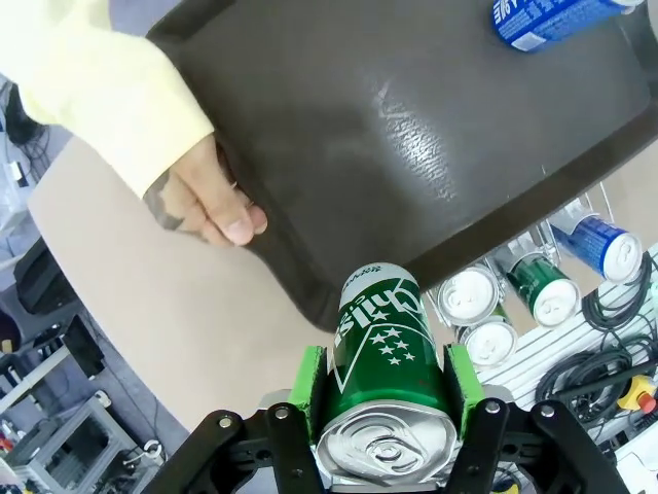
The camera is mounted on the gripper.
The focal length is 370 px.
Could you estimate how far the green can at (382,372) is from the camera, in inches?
It's 4.6 in away.
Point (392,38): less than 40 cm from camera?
yep
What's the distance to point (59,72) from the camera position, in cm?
The camera is 17.4 cm from point (59,72).
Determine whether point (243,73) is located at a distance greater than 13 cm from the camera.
yep
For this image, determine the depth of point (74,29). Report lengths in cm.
That's 16.7 cm.
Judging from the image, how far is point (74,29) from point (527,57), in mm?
~317 mm
